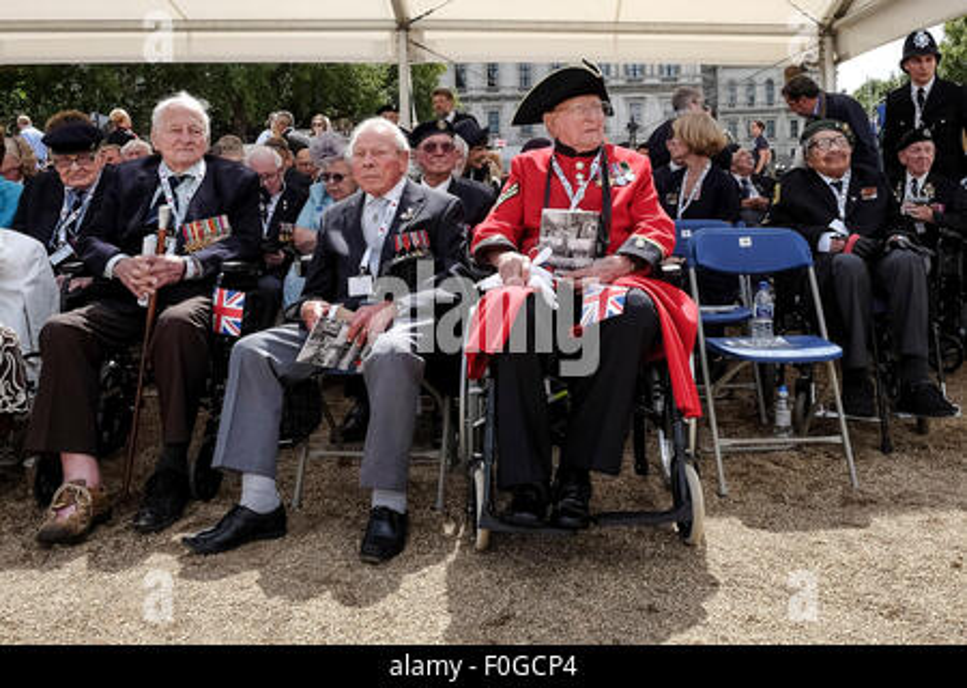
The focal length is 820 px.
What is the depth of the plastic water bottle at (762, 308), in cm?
449.2
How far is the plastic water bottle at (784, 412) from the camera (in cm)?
445.7
